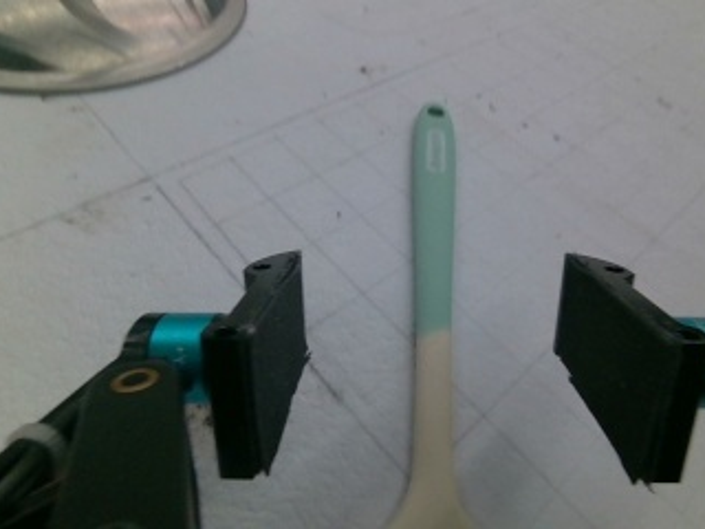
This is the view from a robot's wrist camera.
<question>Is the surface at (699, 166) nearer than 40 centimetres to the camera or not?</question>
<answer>yes</answer>
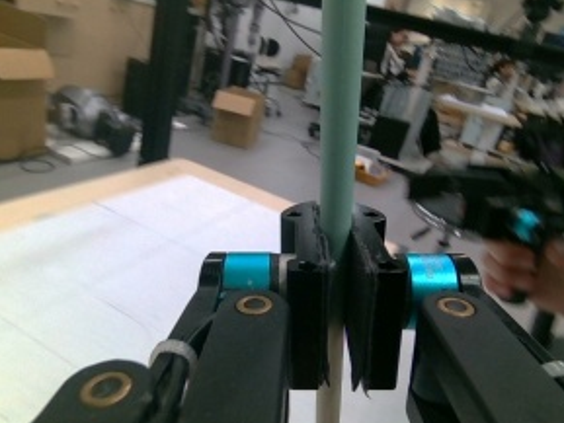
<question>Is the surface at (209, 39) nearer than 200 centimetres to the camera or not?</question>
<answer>no</answer>
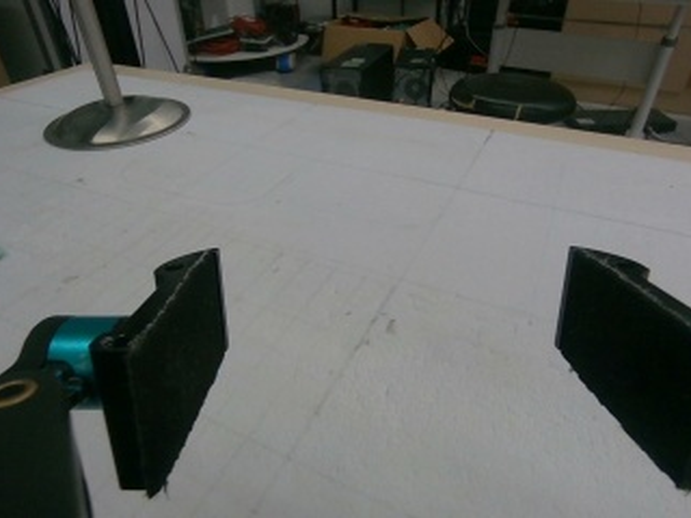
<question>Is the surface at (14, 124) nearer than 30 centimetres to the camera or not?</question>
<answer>no</answer>
